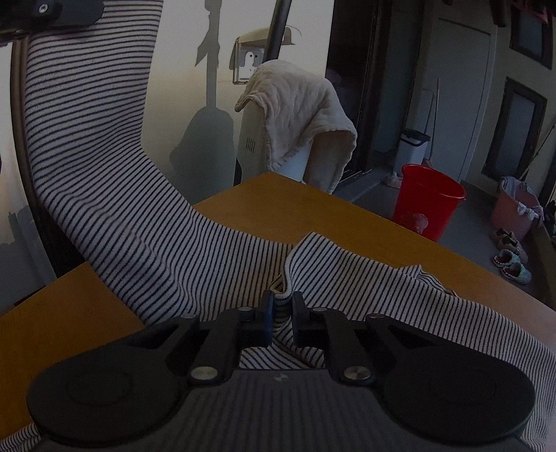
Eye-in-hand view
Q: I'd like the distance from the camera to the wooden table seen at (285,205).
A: 0.305 metres
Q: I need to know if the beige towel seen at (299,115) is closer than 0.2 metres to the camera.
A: no
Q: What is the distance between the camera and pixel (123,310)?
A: 0.167 metres
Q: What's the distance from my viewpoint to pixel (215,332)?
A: 0.076 metres
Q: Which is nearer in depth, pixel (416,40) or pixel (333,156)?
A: pixel (333,156)
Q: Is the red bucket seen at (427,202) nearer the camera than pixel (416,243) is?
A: no
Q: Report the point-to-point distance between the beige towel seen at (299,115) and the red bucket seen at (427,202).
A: 0.846 metres
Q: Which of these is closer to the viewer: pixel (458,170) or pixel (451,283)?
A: pixel (451,283)
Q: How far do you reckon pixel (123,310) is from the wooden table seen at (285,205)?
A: 0.209 metres
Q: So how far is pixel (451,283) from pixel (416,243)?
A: 0.065 metres
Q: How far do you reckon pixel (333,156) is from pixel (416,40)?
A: 2.178 metres
